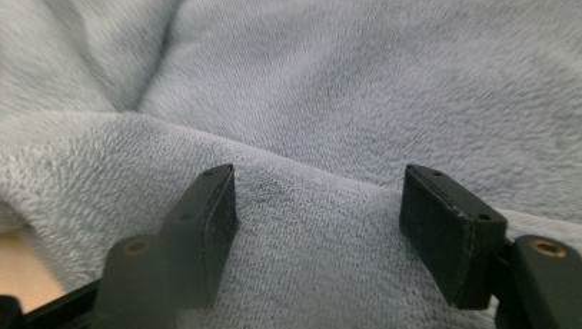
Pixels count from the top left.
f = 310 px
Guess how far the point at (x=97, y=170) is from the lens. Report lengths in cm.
10.7 cm

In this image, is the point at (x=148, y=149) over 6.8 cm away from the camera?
yes

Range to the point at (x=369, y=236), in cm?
10.0 cm

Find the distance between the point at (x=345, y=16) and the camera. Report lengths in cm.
18.2 cm

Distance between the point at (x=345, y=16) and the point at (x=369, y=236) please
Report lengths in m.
0.138 m

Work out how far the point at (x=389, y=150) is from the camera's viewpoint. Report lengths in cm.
13.6 cm

